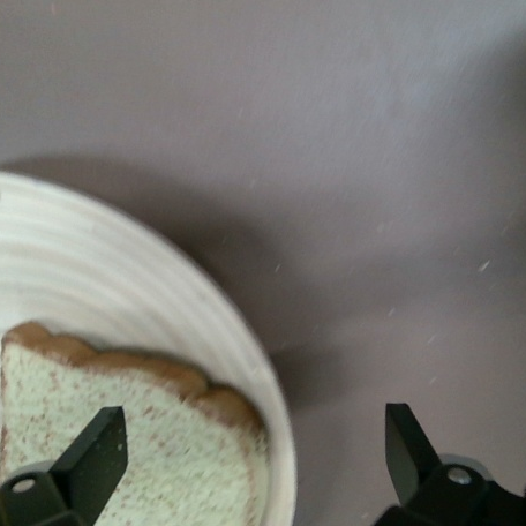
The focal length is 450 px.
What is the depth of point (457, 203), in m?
0.226
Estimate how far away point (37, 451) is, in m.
0.222
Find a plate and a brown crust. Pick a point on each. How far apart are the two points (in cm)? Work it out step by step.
Plate: at (12, 249), depth: about 21.0 cm
Brown crust: at (222, 404), depth: about 20.5 cm
Gap in the image plane: about 12.3 cm
Depth gap = 21.0 - 20.5 = 0.5 cm
Straight-line distance = sqrt(gap in the image plane^2 + depth gap^2) = sqrt(12.3^2 + 0.5^2) = 12.3 cm
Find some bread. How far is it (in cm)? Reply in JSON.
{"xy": [198, 468], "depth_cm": 20.9}
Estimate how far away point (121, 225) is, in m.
0.195
